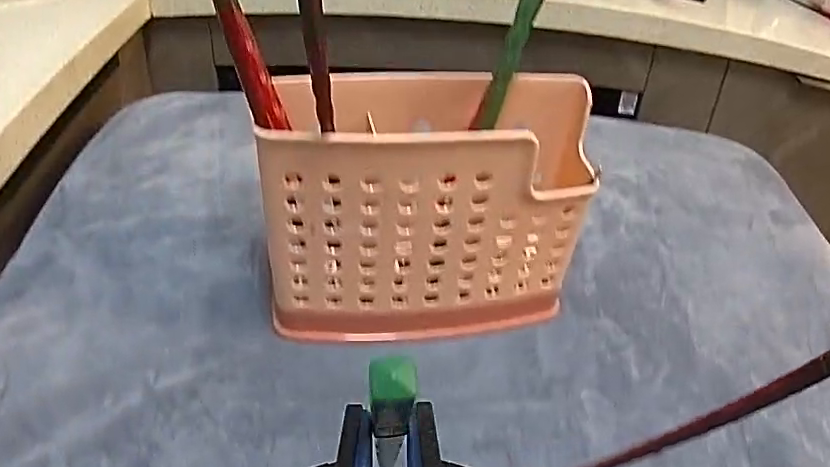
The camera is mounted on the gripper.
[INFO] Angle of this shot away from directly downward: 49°
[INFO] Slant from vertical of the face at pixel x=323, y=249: 0°
